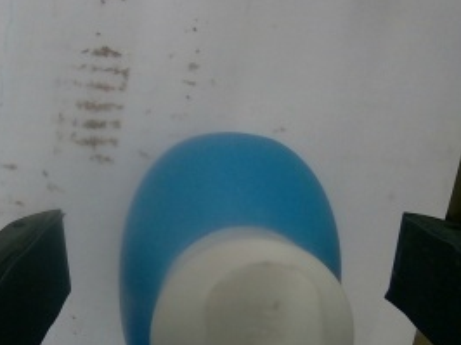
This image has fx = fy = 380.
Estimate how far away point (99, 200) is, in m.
0.244
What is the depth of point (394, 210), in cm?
24.9
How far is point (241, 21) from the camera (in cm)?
23.4
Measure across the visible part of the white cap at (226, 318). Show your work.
Actual span ≈ 2.9 cm
Edges: (153, 318), (350, 318)
Span in pixels = 350 - 153 = 197 px
